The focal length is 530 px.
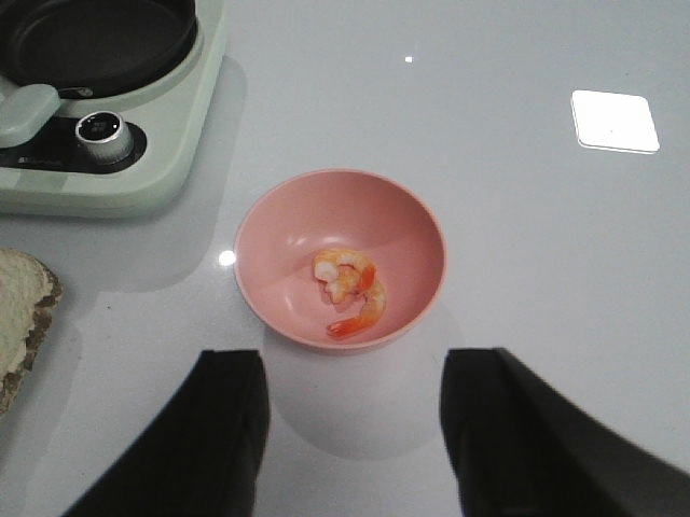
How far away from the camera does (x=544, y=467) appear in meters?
0.082

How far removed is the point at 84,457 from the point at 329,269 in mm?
188

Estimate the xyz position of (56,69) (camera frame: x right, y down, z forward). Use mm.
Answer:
(-224, -139, 421)

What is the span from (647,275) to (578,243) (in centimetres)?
5.2

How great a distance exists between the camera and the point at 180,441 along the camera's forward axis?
0.280 feet

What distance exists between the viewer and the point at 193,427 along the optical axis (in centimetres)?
8.9

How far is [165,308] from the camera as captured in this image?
1.231 ft

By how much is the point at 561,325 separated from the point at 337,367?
160 mm

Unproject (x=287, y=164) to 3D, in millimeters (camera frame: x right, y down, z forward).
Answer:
(-46, -70, 452)

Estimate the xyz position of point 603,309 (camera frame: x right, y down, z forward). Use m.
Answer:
(0.187, 0.046, 0.382)

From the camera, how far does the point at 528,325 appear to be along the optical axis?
0.373 meters

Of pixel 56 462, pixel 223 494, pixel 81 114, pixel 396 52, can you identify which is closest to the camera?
pixel 223 494

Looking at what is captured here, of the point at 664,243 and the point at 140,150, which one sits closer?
the point at 140,150

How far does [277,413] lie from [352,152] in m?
0.230

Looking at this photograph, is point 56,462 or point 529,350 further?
point 529,350

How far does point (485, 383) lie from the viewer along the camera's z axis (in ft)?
0.330

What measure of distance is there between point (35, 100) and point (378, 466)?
1.039ft

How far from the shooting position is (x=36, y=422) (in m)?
0.330

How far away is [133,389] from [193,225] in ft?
0.428

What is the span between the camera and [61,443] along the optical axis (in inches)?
12.76

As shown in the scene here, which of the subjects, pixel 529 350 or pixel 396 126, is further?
pixel 396 126

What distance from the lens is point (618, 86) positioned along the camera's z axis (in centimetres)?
51.8

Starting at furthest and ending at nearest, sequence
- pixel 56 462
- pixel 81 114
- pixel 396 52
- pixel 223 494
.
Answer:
pixel 396 52
pixel 81 114
pixel 56 462
pixel 223 494
